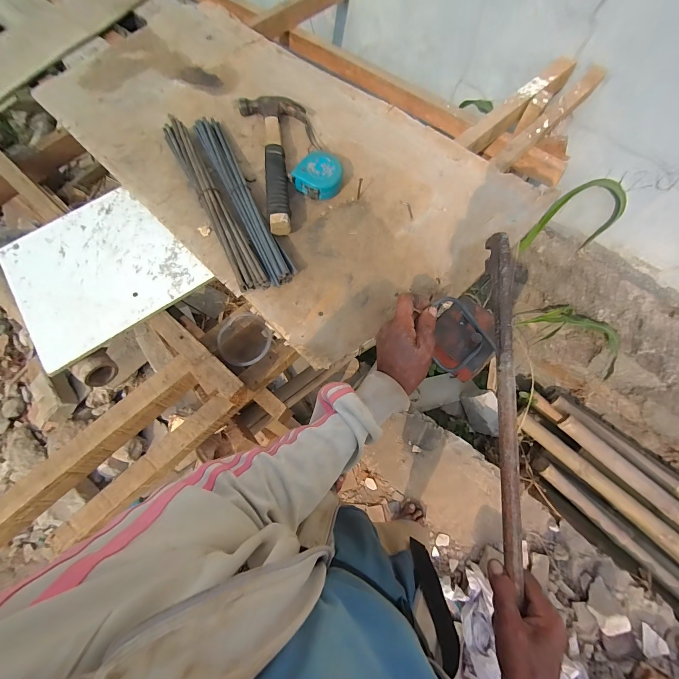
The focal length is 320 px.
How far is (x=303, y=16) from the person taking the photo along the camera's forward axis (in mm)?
1053

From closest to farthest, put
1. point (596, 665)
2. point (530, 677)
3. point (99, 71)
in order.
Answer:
1. point (530, 677)
2. point (99, 71)
3. point (596, 665)

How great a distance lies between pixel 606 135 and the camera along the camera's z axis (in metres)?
0.889

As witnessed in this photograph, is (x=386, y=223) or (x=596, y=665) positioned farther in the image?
(x=596, y=665)

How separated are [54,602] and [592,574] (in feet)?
5.301

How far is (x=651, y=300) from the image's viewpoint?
1.131 meters

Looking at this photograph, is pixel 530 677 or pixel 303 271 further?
pixel 303 271

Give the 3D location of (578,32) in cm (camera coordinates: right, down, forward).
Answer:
(57.8, -74.2, 78.0)

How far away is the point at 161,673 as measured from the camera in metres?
0.127

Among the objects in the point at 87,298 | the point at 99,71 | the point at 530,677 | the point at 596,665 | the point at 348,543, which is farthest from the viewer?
the point at 596,665

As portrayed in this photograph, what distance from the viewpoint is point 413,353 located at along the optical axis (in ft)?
1.338

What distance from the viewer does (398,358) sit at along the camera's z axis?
40.9cm

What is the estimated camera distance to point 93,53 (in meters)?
0.784

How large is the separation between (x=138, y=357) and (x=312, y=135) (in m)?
1.257

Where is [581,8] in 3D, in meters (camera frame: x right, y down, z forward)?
(0.563, -0.770, 0.751)

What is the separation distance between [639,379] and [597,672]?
1.006 metres

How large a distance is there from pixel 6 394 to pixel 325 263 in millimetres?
1672

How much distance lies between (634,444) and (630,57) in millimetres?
1550

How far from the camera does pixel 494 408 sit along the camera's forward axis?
1644 millimetres

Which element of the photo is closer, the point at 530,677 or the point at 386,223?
the point at 530,677

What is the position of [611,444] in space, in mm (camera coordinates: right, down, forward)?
(1163, 452, 1384)

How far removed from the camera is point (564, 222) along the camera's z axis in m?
1.151

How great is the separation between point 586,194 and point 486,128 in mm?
541
